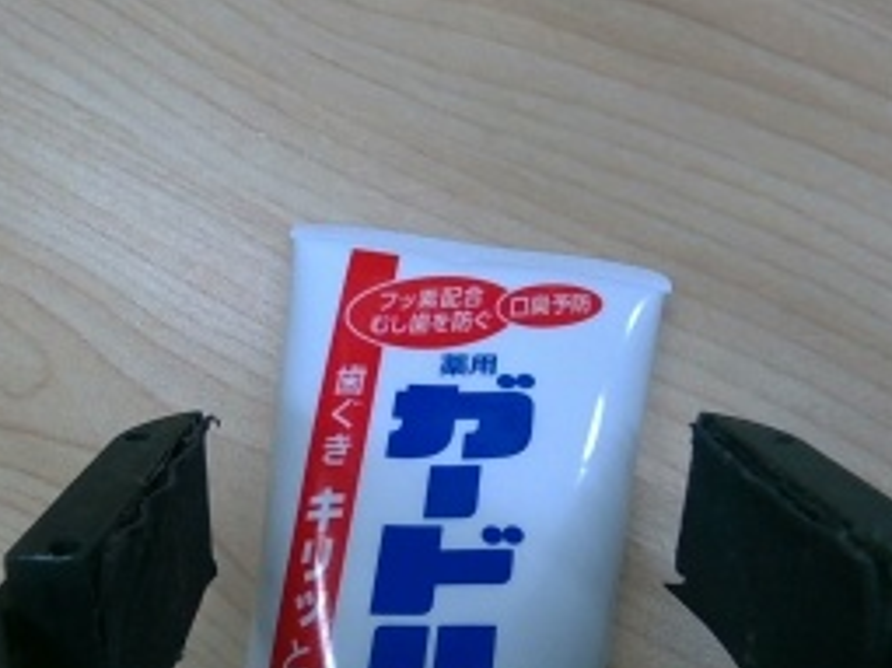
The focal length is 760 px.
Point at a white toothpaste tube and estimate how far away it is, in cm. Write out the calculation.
Pixel: (463, 571)
Edge pixels: (269, 524), (617, 564)
Apparent span = sqrt((617 - 269)**2 + (564 - 524)**2) = 350 px
Real span ~ 4.9 cm
Distance from the camera = focal length * real span / apparent span = 760 * 4.9 / 350 = 10.6 cm
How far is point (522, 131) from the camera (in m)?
0.137
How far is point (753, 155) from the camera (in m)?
0.134
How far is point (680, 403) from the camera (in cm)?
12.5
